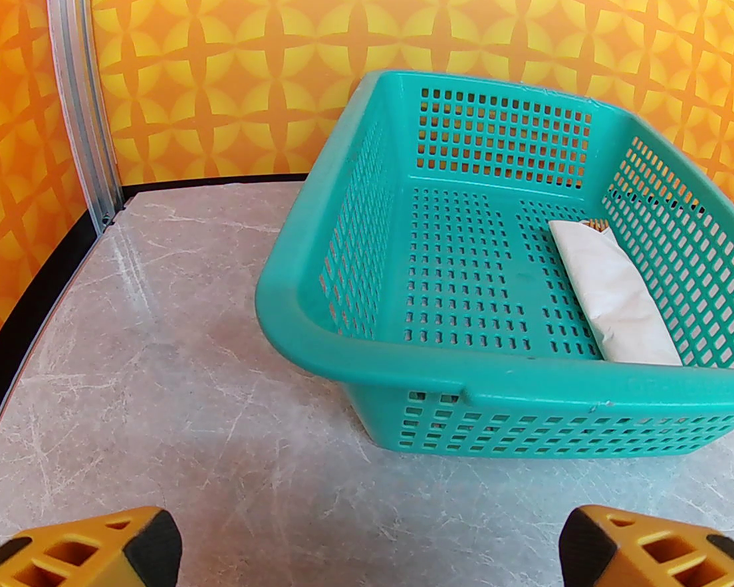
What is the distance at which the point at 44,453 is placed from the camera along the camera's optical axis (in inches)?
7.36

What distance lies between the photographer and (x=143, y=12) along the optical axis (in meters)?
0.318

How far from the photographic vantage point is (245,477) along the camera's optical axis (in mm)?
192

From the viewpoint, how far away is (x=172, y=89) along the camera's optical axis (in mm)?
376

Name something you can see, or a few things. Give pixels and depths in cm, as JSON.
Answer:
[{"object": "paper napkin", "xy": [617, 304], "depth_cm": 25.5}, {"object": "teal basket", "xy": [362, 354], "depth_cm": 11.8}]

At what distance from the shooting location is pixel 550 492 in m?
0.186

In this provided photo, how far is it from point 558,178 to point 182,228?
0.353 metres

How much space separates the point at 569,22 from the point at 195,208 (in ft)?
1.321

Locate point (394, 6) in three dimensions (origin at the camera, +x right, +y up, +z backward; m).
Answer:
(0.026, 0.259, -0.337)

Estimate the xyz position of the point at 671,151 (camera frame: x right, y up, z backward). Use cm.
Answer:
(24.1, 11.4, -27.3)

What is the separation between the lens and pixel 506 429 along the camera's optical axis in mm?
162

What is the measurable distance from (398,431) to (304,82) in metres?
0.336

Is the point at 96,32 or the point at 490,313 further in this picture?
the point at 96,32

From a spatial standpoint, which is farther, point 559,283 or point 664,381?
point 559,283

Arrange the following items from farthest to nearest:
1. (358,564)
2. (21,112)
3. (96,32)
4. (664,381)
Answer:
(96,32) > (21,112) > (358,564) > (664,381)

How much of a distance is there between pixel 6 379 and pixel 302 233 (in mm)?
312

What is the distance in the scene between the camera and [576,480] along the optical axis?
190 millimetres

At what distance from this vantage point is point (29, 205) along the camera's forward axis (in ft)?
1.019
